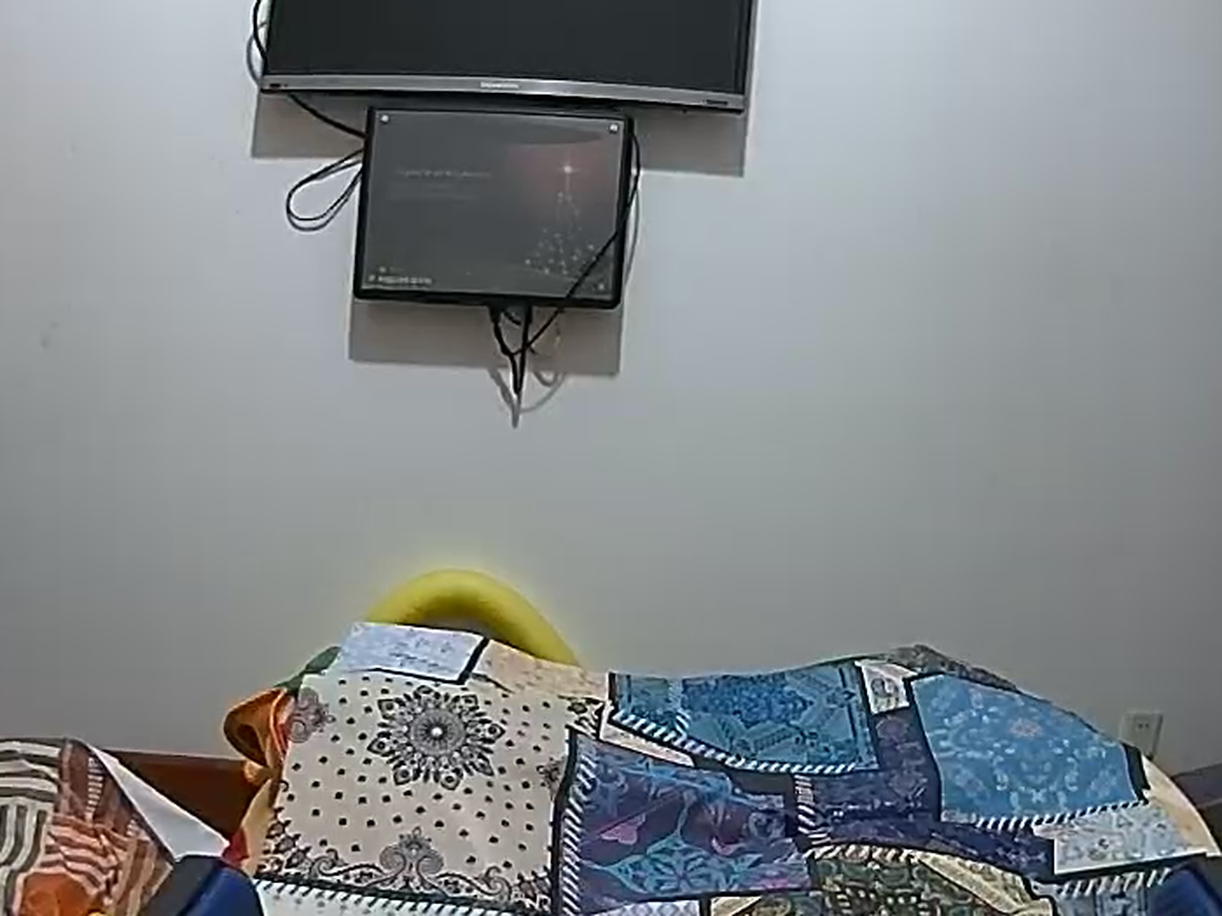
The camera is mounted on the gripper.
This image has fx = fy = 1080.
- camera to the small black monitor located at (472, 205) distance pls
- 57.5 inches
